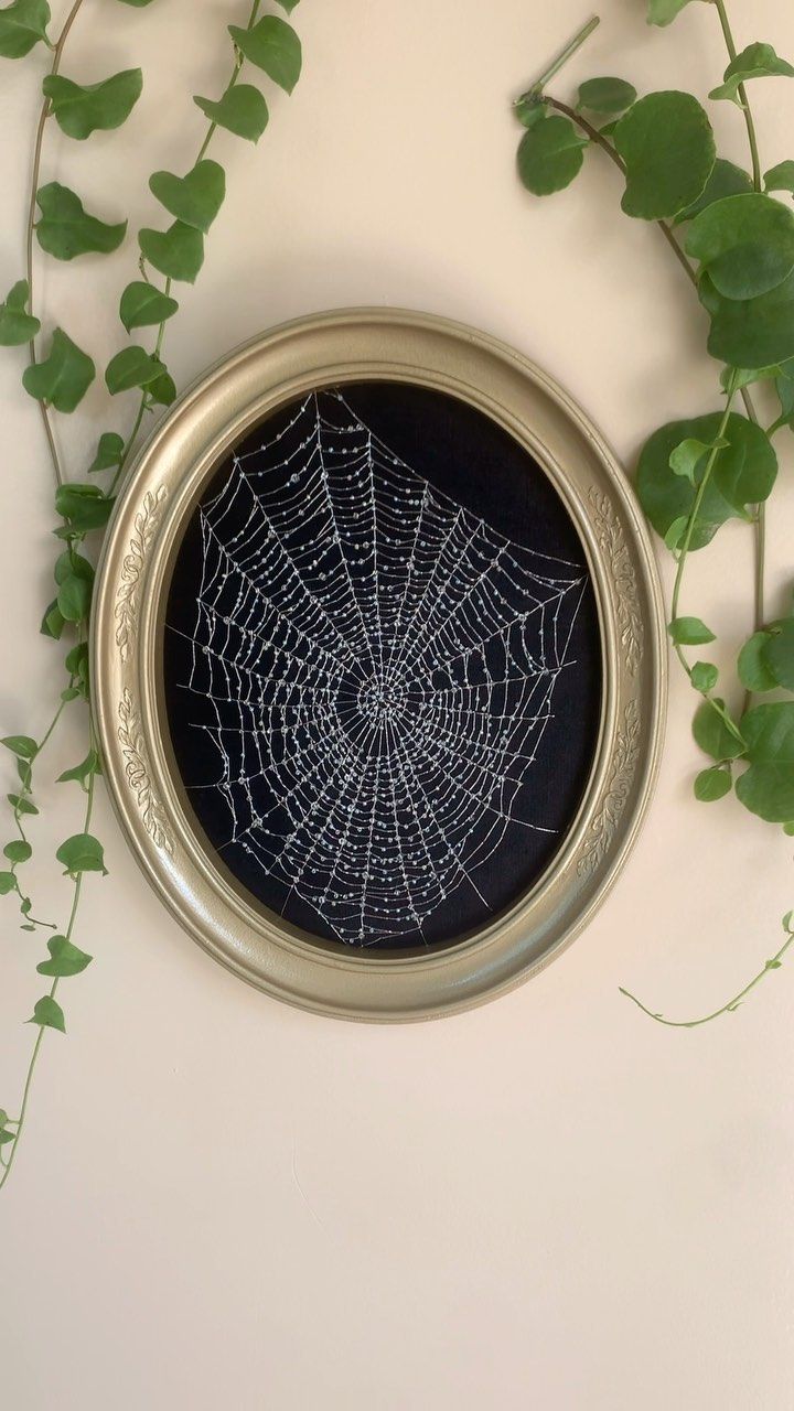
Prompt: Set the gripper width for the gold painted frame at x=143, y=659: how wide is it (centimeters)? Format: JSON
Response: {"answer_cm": 22.8}

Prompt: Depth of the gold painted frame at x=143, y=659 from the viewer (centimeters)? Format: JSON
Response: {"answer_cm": 54.6}

